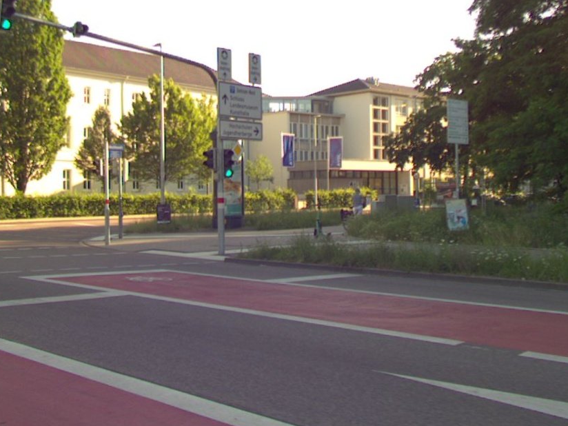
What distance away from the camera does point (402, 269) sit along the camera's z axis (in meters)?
14.9

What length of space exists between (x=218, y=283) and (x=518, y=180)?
14.5m

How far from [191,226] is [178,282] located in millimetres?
20067

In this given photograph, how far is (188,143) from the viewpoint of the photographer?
204 ft

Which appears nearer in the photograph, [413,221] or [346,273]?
[346,273]

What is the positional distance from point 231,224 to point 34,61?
79.6ft

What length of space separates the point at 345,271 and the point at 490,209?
8266 millimetres

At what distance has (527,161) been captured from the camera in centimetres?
2083

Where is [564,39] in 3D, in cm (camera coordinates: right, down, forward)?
(805, -490, 2048)

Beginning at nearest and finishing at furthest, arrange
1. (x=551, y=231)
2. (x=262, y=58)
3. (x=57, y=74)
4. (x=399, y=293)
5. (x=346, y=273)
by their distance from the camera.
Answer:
(x=399, y=293) → (x=346, y=273) → (x=551, y=231) → (x=262, y=58) → (x=57, y=74)

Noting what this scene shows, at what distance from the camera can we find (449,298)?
10900mm

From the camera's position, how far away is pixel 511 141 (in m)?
22.6

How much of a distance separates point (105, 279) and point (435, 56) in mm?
36430

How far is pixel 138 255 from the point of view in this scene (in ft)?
66.5

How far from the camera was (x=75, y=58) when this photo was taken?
67267 millimetres

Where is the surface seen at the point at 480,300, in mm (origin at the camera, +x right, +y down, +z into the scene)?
(2884, 1256, 10560)

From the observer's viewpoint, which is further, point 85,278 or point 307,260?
point 307,260

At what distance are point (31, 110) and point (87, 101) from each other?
20363mm

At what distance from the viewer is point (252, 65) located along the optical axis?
67.1 ft

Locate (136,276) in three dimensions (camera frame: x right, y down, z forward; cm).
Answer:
(-292, 121, 1336)

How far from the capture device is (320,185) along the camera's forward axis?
236 ft

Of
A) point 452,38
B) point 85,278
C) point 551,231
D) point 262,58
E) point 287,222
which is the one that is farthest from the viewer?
point 287,222

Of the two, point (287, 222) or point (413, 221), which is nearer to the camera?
point (413, 221)
